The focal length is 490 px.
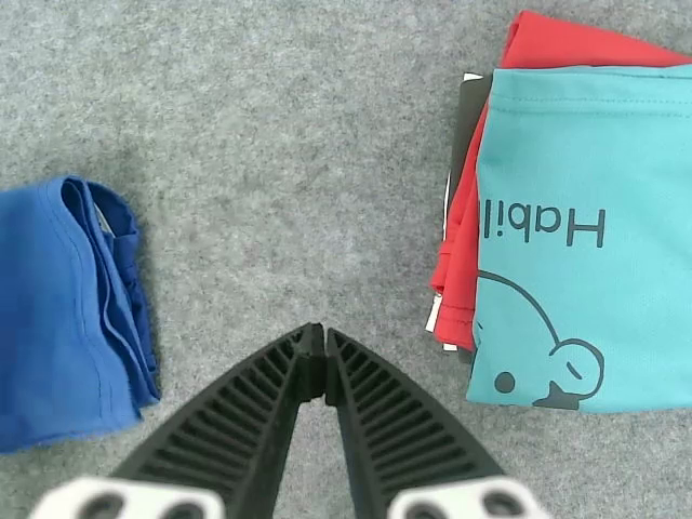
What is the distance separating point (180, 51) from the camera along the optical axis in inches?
12.33

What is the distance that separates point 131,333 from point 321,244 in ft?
0.40

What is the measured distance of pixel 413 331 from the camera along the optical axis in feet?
0.99

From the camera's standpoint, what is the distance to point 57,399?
0.29 m

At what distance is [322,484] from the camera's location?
0.29 metres

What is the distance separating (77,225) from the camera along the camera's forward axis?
0.27 m

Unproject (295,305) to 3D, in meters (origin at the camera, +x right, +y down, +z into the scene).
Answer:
(-0.038, 0.028, 0.302)

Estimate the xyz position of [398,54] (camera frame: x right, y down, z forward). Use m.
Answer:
(0.026, -0.131, 0.311)

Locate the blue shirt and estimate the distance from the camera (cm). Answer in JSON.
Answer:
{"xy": [54, 314], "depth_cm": 28.0}

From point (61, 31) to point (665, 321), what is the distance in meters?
0.39

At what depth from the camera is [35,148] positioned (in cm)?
31.0

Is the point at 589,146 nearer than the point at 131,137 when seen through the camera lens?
Yes

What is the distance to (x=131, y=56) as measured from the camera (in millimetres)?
313

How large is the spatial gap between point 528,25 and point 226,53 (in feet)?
0.60

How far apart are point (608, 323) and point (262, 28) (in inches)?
10.45

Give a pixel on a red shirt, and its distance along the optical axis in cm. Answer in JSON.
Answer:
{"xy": [562, 44], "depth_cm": 24.5}

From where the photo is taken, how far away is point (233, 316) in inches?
11.92

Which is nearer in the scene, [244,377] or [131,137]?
[244,377]

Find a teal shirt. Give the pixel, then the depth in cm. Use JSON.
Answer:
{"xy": [584, 238], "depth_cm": 23.6}

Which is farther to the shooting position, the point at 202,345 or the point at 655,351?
the point at 202,345
